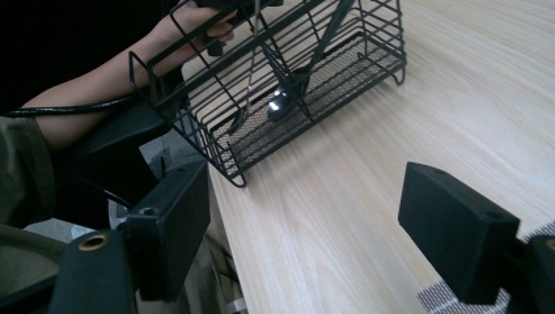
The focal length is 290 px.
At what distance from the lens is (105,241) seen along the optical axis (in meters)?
0.062

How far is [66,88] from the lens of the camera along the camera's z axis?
396mm

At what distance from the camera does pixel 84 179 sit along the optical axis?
0.456 m

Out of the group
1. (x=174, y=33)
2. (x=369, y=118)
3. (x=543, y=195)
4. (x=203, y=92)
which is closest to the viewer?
(x=543, y=195)

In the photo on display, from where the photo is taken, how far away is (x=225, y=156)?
0.331m

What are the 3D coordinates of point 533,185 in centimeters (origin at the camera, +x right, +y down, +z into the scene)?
(17.6, 1.9, 19.4)

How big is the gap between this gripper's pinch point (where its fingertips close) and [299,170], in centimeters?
17.1

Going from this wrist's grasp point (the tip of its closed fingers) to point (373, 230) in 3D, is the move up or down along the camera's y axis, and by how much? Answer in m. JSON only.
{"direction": "down", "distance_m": 0.051}

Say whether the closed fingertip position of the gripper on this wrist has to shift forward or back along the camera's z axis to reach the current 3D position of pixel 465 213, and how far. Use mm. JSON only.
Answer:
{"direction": "back", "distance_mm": 42}

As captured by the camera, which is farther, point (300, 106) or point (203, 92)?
point (203, 92)

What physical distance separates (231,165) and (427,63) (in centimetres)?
22.9

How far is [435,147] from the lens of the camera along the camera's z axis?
0.237 metres

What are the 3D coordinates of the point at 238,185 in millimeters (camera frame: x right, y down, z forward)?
(-40, 29, 296)

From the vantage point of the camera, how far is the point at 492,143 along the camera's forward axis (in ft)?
0.719

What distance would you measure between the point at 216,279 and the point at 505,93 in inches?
13.87

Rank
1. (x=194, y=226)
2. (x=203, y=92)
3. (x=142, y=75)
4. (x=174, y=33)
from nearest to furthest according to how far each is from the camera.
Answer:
1. (x=194, y=226)
2. (x=174, y=33)
3. (x=142, y=75)
4. (x=203, y=92)

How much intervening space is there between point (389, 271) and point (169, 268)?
0.586ft

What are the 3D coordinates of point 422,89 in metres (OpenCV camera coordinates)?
(0.140, -0.065, 0.274)

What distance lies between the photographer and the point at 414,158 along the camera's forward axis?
23.9 cm

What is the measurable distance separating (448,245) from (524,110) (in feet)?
0.712

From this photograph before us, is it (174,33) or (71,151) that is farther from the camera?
(71,151)

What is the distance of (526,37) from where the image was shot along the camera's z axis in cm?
25.7

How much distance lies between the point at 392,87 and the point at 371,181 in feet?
0.361

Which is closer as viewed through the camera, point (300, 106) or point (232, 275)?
point (300, 106)

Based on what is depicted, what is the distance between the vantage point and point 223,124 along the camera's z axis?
0.368 m

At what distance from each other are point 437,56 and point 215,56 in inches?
12.42

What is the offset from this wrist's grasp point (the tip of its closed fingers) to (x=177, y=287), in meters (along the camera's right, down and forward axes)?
(-0.035, 0.027, -0.039)
